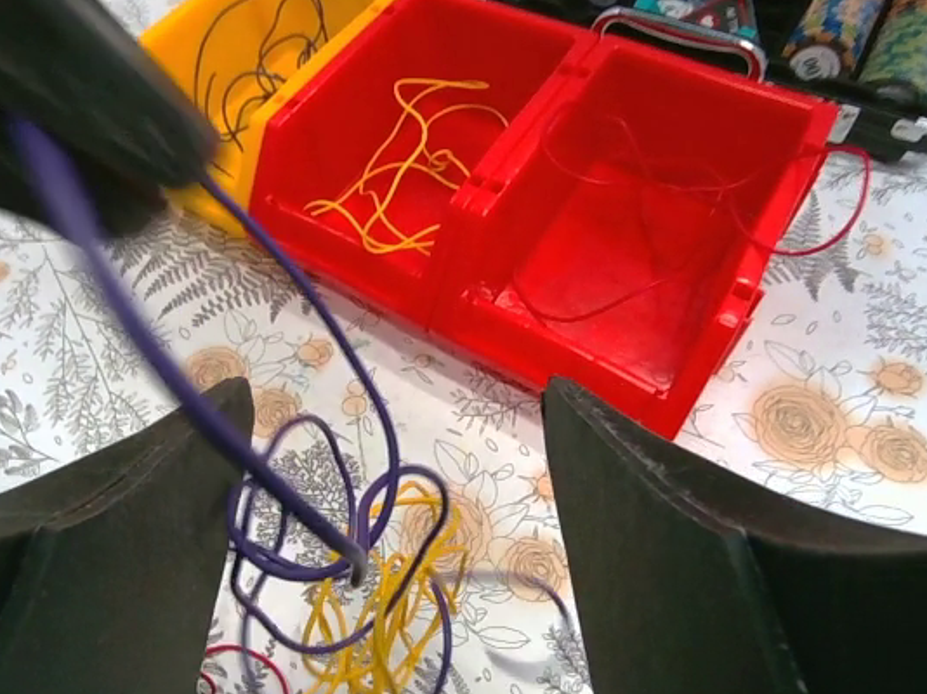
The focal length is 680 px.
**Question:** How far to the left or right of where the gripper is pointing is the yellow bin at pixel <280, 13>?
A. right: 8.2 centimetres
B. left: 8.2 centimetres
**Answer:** B

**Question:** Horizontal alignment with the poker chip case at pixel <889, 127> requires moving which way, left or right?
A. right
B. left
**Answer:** A

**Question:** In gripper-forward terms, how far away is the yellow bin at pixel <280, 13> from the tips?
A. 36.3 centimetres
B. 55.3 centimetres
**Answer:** A

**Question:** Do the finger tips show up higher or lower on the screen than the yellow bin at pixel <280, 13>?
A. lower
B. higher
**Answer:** A

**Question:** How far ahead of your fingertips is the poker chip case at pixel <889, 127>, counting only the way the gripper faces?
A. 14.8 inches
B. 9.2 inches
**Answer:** B

